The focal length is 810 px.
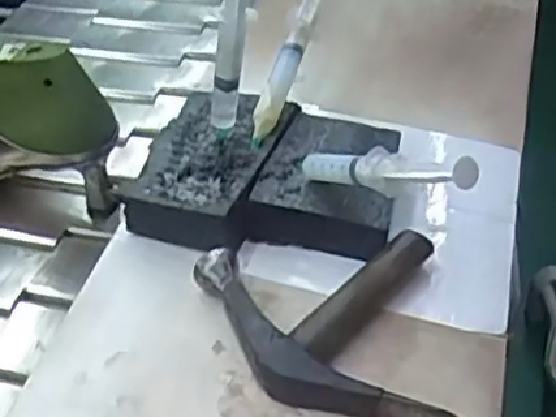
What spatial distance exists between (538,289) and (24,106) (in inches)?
39.68

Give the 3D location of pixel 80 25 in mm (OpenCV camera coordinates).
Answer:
(-211, -195, 858)

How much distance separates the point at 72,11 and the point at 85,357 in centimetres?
54.0

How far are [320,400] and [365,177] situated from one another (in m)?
0.12

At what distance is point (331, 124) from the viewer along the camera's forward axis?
55.5cm

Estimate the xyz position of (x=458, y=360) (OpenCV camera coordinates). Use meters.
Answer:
(0.099, 0.083, 0.449)

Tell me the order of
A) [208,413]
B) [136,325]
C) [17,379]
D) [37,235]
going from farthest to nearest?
[37,235], [17,379], [136,325], [208,413]

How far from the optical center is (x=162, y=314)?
1.581 feet

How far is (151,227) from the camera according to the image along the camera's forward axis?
0.51m

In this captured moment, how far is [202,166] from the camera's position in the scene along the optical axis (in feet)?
1.75

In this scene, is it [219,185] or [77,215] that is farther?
[77,215]

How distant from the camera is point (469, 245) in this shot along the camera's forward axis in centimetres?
51.9

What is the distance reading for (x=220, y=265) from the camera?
0.47 m

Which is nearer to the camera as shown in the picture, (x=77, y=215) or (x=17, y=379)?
(x=17, y=379)

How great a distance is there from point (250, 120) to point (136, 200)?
10.5cm

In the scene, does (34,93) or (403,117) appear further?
(403,117)

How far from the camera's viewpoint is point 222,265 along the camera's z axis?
0.47 metres

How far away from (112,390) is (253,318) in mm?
85

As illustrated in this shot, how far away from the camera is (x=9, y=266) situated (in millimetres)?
593

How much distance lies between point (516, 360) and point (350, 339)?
95.9 centimetres

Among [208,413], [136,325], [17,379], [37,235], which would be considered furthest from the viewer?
[37,235]

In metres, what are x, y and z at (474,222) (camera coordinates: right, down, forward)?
(0.127, 0.009, 0.528)

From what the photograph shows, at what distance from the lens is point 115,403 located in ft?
1.44
